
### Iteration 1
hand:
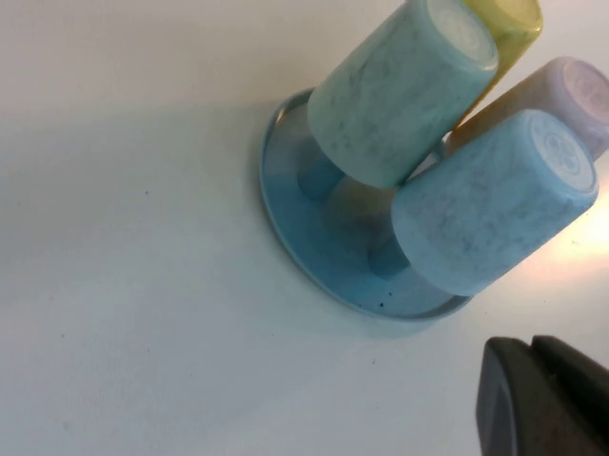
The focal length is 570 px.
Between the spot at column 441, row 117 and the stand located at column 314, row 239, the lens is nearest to the spot at column 441, row 117.

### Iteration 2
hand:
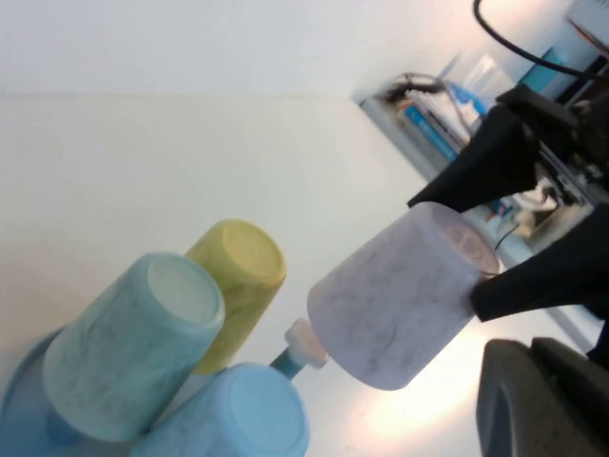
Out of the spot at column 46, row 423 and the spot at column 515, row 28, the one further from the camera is the spot at column 515, row 28.
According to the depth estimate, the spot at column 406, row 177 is 105.3 cm from the camera.
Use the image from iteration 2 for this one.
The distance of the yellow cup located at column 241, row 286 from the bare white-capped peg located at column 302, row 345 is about 5.2 cm.
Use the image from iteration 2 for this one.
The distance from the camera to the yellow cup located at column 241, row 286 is 34.9 cm.

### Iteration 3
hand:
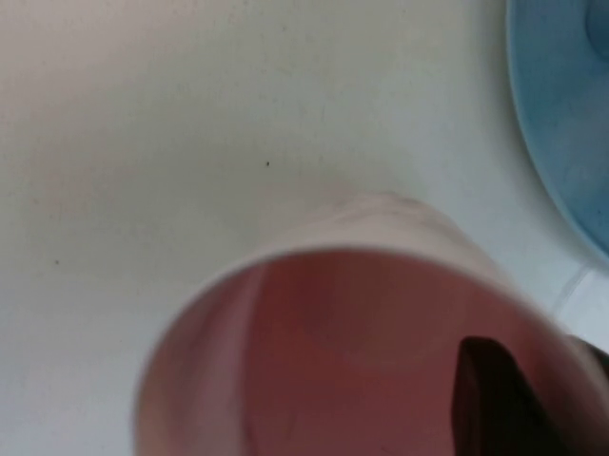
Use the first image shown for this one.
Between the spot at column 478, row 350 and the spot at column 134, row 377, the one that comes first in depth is the spot at column 134, row 377.
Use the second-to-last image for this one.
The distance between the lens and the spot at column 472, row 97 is 136.8 cm.
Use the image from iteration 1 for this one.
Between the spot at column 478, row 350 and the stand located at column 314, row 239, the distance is 14.3 cm.
